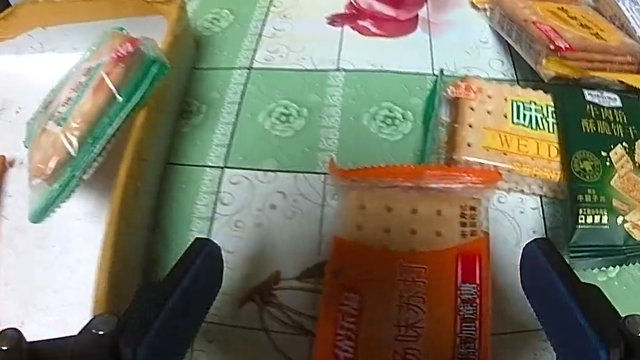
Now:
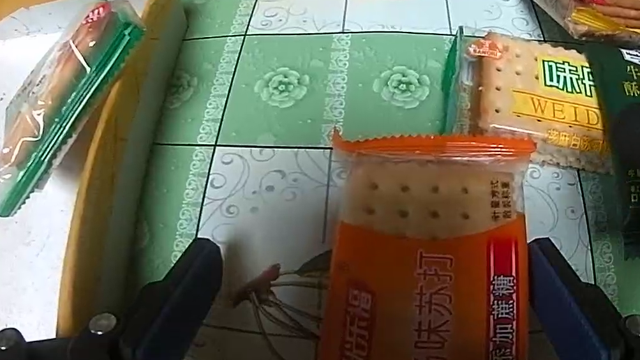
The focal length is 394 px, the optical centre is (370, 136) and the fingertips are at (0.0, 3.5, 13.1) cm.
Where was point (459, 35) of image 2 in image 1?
[440, 76]
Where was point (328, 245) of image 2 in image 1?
[323, 256]
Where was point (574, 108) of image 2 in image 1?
[537, 143]
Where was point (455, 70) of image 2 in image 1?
[435, 107]
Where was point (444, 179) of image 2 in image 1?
[422, 202]
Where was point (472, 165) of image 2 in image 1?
[446, 191]
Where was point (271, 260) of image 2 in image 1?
[273, 267]
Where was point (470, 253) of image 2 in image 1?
[441, 264]
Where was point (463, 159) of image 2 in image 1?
[439, 186]
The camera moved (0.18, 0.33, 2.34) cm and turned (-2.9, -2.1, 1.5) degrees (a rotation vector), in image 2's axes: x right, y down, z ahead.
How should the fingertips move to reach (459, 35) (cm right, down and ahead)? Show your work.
Match in image 1: (440, 76)
Lens distortion: too large to triangulate
Depth by eye ≈ 15.3 cm
Right of the camera ≈ 3.6 cm
Down from the camera ≈ -4.1 cm
Offset = (right, down, depth) - fingertips = (3.6, -4.1, 15.3) - (0.0, 3.5, 13.1) = (3.6, -7.6, 2.2) cm
If I closed now, would that point be between the fingertips? no
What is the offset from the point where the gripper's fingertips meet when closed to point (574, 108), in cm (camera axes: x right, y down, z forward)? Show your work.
Match in image 1: (537, 143)
Lens distortion: too large to triangulate
Depth by eye ≈ 12.8 cm
Right of the camera ≈ 7.4 cm
Down from the camera ≈ -1.0 cm
Offset = (right, down, depth) - fingertips = (7.4, -1.0, 12.8) - (0.0, 3.5, 13.1) = (7.4, -4.5, -0.3) cm
If I closed now, would that point be between the fingertips? no
